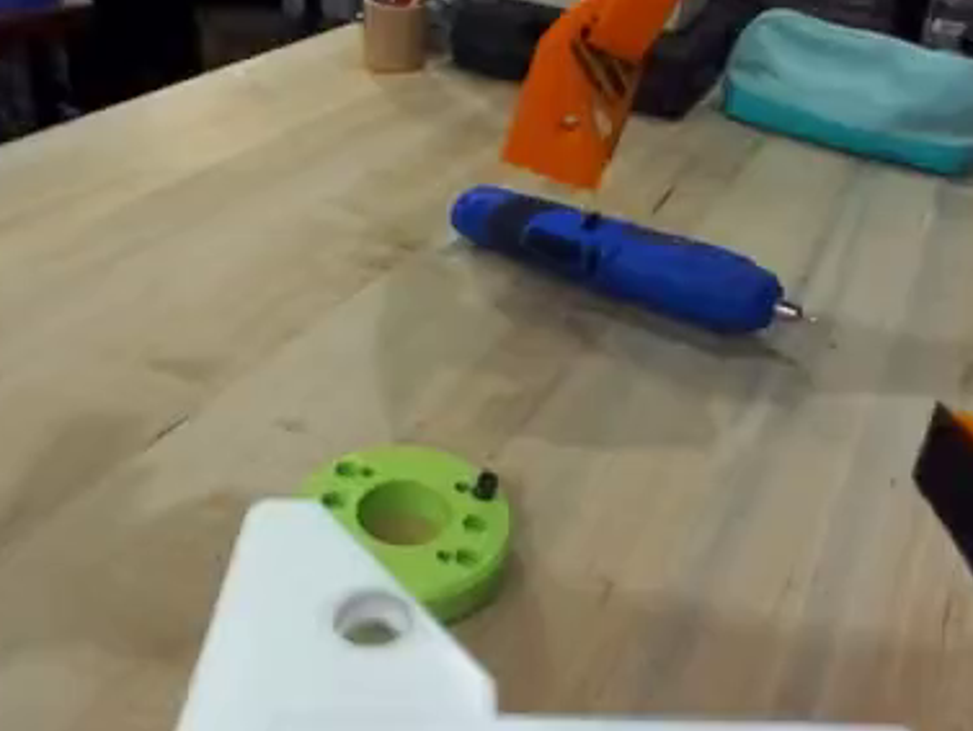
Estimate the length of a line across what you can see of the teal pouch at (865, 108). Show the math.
Actual size ≈ 9.7 cm
Edges: (854, 150), (884, 38)
Apparent size = sqrt((884 - 854)^2 + (150 - 38)^2) = 116 px
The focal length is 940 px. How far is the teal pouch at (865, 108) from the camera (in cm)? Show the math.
Depth = focal length * actual size / apparent size = 940 * 9.7 / 116 = 78.6 cm
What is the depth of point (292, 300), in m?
0.529
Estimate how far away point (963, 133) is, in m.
0.766
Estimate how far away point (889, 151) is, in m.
0.780
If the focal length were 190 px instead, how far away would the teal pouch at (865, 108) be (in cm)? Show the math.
Depth = focal length * actual size / apparent size = 190 * 9.7 / 116 = 15.9 cm
